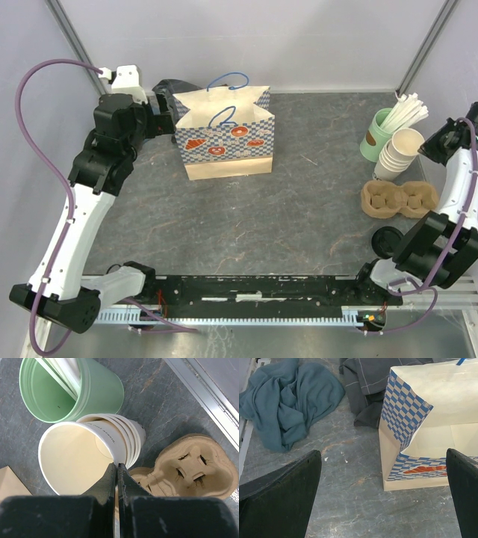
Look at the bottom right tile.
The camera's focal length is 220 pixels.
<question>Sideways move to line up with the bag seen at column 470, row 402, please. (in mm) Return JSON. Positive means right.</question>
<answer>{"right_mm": 166}</answer>
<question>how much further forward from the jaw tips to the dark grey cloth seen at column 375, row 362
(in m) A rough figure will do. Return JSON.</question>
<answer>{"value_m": 0.39}</answer>
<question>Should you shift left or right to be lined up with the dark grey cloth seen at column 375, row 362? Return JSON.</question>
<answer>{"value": "left"}</answer>
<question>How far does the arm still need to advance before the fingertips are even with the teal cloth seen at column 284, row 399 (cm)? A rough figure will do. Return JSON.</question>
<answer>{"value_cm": 27}</answer>
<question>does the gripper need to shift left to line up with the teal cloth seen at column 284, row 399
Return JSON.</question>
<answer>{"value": true}</answer>
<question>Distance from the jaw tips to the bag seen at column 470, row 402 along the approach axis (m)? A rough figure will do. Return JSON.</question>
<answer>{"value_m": 0.22}</answer>
